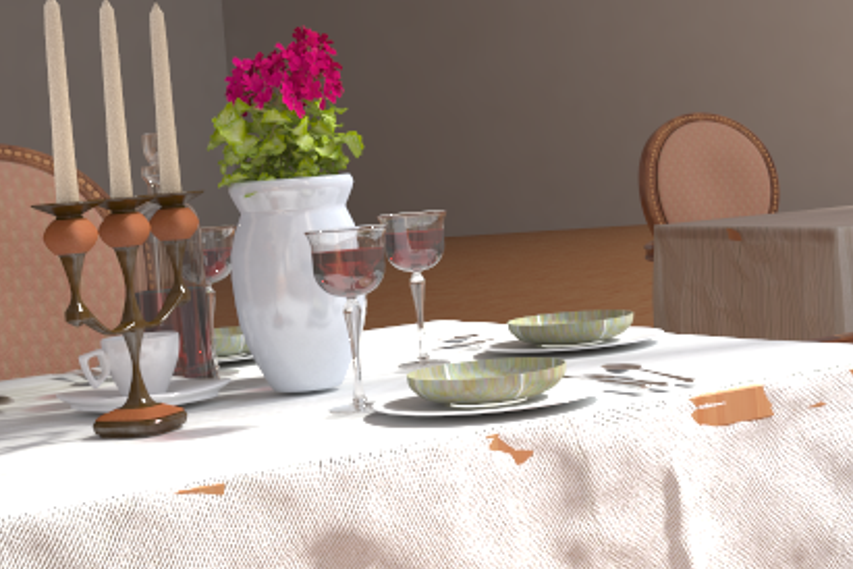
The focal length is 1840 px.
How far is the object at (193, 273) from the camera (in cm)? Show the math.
Edges: (147, 133), (213, 377)
Physical size ≈ 21.9 cm
Size in pixels = √((213 - 147)² + (377 - 133)²) = 253 px
Depth = focal length · physical size / size in pixels = 1840 · 21.9 / 253 = 159.3 cm
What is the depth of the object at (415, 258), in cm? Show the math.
Edges: (411, 211), (422, 360)
Physical size ≈ 13.2 cm
Size in pixels = √((422 - 411)² + (360 - 211)²) = 149 px
Depth = focal length · physical size / size in pixels = 1840 · 13.2 / 149 = 163.0 cm
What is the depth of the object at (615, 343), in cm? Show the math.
Edges: (479, 353), (661, 335)
Physical size ≈ 16.9 cm
Size in pixels = √((661 - 479)² + (353 - 335)²) = 183 px
Depth = focal length · physical size / size in pixels = 1840 · 16.9 / 183 = 169.9 cm
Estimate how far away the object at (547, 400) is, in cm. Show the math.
Edges: (372, 412), (599, 388)
Physical size ≈ 16.7 cm
Size in pixels = √((599 - 372)² + (412 - 388)²) = 228 px
Depth = focal length · physical size / size in pixels = 1840 · 16.7 / 228 = 134.8 cm
